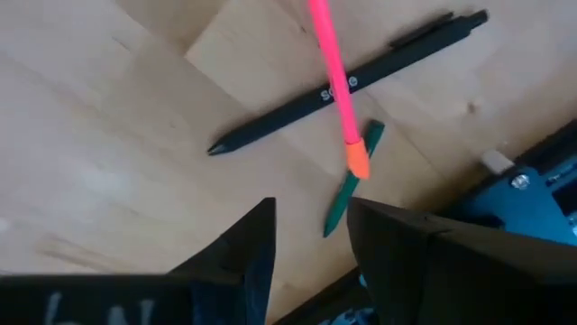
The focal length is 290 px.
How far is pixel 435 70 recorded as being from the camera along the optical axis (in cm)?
15.3

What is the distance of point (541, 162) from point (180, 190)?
225 millimetres

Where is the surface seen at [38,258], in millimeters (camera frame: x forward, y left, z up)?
(189, 166, -64)

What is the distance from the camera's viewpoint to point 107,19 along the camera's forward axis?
12.1 cm

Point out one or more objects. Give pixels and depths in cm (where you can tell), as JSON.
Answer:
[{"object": "pink pencil", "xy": [333, 77], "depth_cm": 13.5}, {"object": "green crayon", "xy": [347, 195]}]

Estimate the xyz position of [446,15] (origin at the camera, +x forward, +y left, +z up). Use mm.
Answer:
(138, -75, 70)

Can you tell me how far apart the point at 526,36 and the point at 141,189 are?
0.743ft

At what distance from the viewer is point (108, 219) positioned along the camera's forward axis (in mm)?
179

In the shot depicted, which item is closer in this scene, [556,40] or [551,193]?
[556,40]

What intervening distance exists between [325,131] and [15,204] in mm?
182

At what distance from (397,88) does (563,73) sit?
0.328 feet

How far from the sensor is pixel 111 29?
0.123 metres

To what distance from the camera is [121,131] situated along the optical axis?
0.149 meters

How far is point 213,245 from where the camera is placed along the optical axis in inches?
2.65

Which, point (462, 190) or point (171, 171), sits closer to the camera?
point (171, 171)

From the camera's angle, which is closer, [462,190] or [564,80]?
[564,80]

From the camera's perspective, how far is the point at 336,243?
0.219 meters

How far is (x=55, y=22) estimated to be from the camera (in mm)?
119
